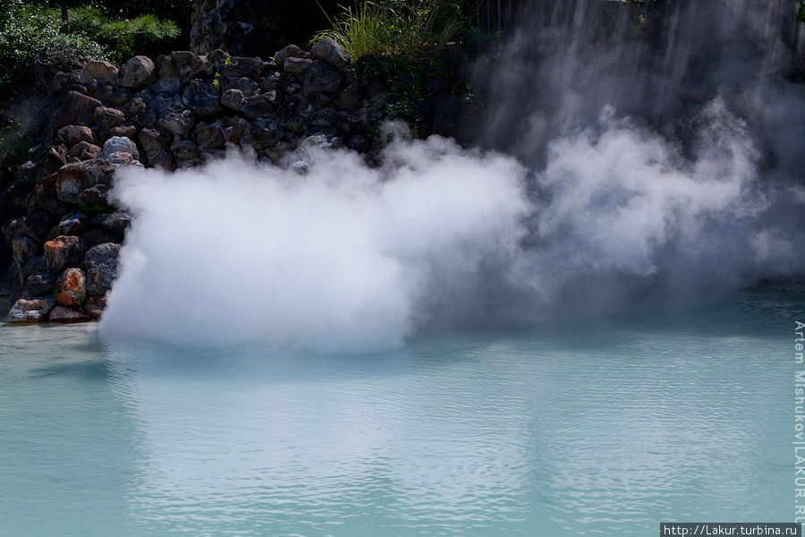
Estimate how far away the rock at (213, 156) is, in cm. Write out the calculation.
Opposite edges: (200, 156), (225, 154)
Physical size ~ 28.9 cm
Size in the image = sqrt((225 - 200)**2 + (156 - 154)**2) = 25 px
Focal length ~ 770 px
Distance from the camera = focal length * physical size / size in the image = 770 * 28.9 / 25 = 890.1 cm
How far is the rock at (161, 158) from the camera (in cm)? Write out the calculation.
Opposite edges: (147, 158), (172, 158)
Physical size ~ 28.0 cm
Size in the image = 172 - 147 = 25 px
Distance from the camera = focal length * physical size / size in the image = 770 * 28.0 / 25 = 862.4 cm
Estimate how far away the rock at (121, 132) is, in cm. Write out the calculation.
Opposite edges: (109, 131), (137, 131)
Physical size ~ 31.6 cm
Size in the image = 137 - 109 = 28 px
Distance from the camera = focal length * physical size / size in the image = 770 * 31.6 / 28 = 869.0 cm
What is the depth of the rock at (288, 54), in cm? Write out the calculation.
Opposite edges: (273, 61), (301, 49)
Physical size ~ 36.8 cm
Size in the image = sqrt((301 - 273)**2 + (61 - 49)**2) = 30 px
Distance from the camera = focal length * physical size / size in the image = 770 * 36.8 / 30 = 944.5 cm
